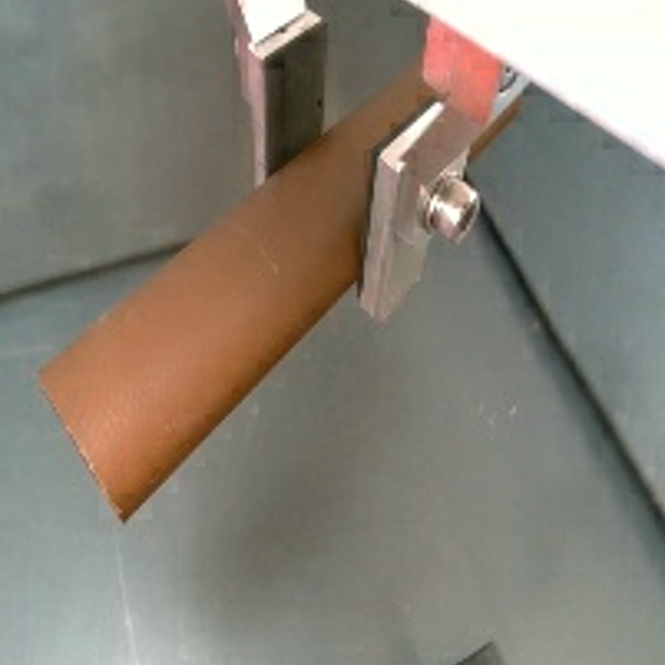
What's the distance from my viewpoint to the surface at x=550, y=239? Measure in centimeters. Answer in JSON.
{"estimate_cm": 31.5}
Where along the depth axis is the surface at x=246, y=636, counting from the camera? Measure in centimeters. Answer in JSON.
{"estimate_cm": 21.8}
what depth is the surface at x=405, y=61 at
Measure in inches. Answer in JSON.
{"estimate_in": 12.9}
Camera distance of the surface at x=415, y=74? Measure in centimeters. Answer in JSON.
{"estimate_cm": 17.3}
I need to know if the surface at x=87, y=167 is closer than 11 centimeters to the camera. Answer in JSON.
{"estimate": false}
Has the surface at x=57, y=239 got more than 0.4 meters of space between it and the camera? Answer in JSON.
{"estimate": false}
